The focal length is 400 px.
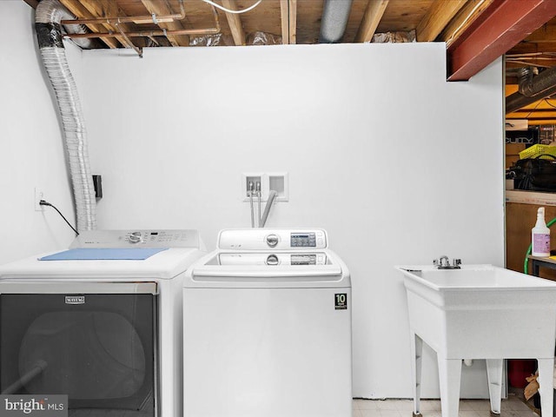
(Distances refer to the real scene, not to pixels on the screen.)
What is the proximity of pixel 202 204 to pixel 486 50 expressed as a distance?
1.85m

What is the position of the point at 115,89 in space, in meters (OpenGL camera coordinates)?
(-1.07, 0.78, -2.65)

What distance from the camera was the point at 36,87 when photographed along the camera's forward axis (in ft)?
7.30

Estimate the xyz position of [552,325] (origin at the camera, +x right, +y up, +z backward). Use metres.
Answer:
(1.32, -0.56, -1.93)

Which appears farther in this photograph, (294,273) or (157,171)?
(157,171)

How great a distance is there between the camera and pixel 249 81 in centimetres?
262

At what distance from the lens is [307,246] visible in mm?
2248

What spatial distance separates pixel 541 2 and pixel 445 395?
5.86 feet

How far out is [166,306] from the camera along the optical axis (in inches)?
68.8

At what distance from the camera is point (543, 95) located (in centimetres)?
310

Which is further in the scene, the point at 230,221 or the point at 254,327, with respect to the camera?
the point at 230,221

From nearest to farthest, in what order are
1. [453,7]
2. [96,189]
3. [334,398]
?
[334,398] < [453,7] < [96,189]

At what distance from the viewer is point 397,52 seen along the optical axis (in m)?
2.57

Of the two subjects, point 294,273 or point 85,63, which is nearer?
point 294,273

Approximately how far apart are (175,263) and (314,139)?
4.12 ft

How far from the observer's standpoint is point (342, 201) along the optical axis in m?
2.60

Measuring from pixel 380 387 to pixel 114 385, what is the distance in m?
1.64

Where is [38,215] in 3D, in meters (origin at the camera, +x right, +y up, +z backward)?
(-1.32, -0.04, -2.21)

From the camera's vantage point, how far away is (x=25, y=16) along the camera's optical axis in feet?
7.04

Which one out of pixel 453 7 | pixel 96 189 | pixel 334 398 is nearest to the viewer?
pixel 334 398

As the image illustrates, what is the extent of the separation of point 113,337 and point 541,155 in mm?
3332

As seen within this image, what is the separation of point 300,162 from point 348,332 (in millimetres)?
1229

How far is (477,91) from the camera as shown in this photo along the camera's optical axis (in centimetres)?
255
